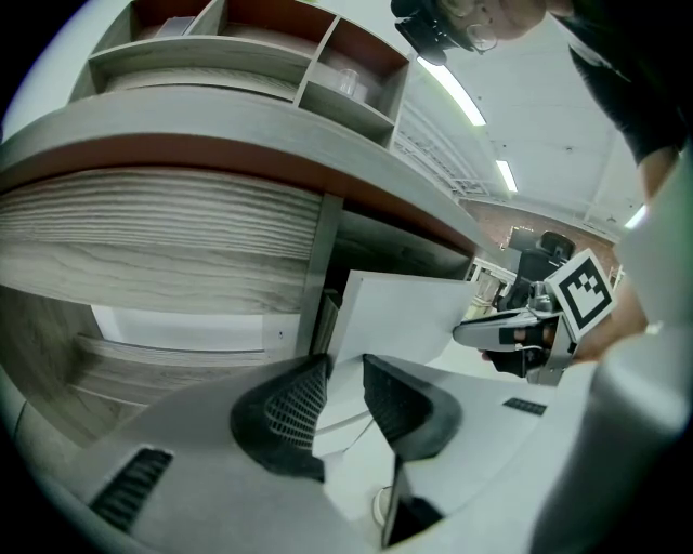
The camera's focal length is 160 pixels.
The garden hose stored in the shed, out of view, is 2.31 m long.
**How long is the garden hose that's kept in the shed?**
The garden hose is 2.31 m long.

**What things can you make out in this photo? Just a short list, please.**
wooden shelves, a white panel, gripper fingers, a person, a square marker, ceiling lights

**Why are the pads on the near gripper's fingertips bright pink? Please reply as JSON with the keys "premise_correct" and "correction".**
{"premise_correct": false, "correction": "The pads on the near gripper's fingertips are black, not bright pink."}

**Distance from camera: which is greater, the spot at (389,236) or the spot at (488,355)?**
The spot at (488,355)

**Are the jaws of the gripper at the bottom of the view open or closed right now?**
The gripper looks open, with a gap between its two black-padded fingers.

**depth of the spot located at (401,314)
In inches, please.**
Around 4.4 inches

